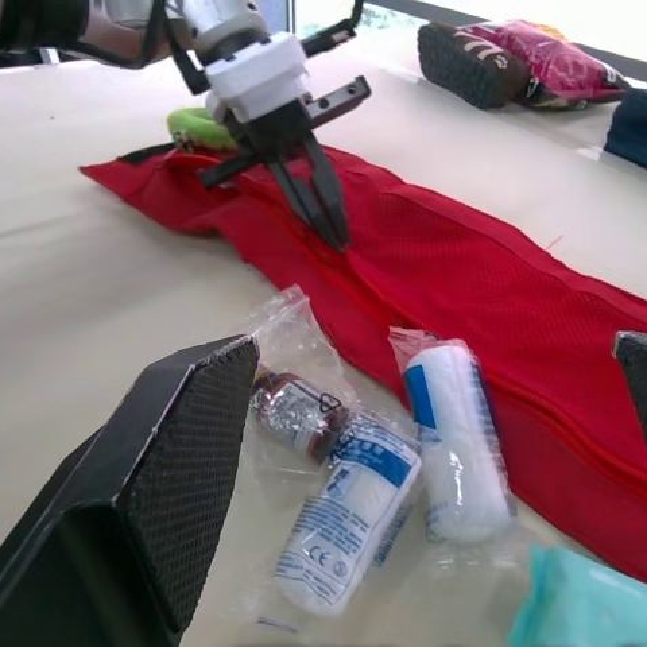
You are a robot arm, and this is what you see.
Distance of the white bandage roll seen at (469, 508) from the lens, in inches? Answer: ~8.5 inches
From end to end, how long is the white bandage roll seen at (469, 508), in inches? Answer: ~3.6 inches
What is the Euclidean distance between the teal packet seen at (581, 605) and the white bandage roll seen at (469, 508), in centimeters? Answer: ~5.4 centimeters
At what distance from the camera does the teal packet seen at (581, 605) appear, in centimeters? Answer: ~17.5 centimeters
